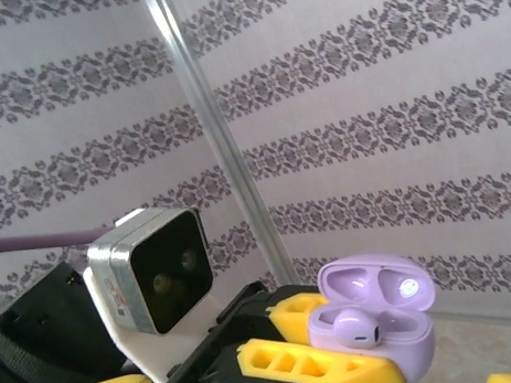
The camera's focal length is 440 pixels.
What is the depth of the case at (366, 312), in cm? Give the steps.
True span ≈ 4.4 cm
Endpoints: (325, 304), (432, 326)
Span in pixels = √((432 - 325)² + (326 - 304)²) = 109 px
Depth = focal length · true span / span in pixels = 440 · 4.4 / 109 = 17.8 cm
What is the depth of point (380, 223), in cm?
79.1
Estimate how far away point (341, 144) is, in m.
0.755
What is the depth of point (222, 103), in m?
0.889
